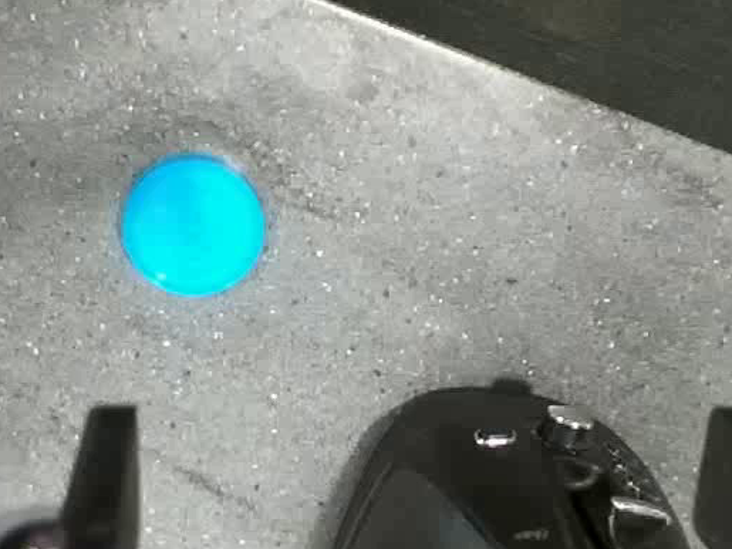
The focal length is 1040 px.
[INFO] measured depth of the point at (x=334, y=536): 617 mm
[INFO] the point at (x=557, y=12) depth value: 1622 mm
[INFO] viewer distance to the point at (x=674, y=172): 580 mm
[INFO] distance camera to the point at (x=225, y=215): 530 mm
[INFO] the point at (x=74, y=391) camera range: 565 mm
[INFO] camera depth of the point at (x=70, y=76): 509 mm
